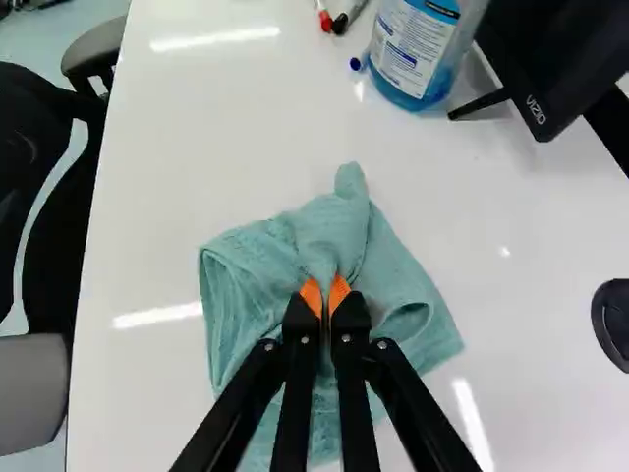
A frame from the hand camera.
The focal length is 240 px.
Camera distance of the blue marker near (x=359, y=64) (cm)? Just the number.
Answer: 30.1
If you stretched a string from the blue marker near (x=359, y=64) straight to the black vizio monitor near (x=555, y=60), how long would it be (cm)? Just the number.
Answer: 20.2
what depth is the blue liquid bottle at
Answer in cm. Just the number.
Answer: 22.5
